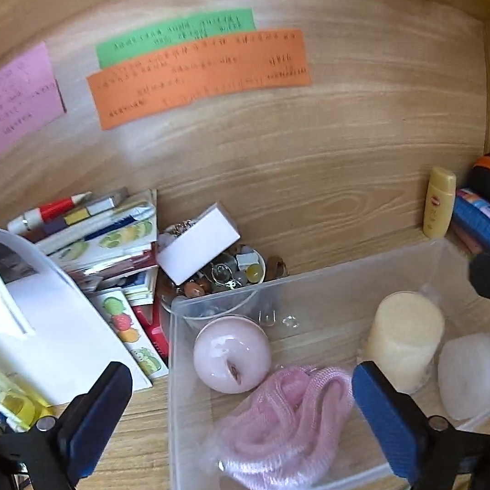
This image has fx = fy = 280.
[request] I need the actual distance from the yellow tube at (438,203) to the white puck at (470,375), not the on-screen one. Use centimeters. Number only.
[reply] 25.7
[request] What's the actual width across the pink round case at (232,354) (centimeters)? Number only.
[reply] 5.9
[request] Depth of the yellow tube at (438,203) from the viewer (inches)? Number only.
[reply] 11.7
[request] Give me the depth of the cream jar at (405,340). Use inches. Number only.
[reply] 6.5
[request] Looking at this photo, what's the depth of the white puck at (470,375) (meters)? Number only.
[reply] 0.138
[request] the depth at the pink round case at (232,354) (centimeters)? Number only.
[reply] 20.0
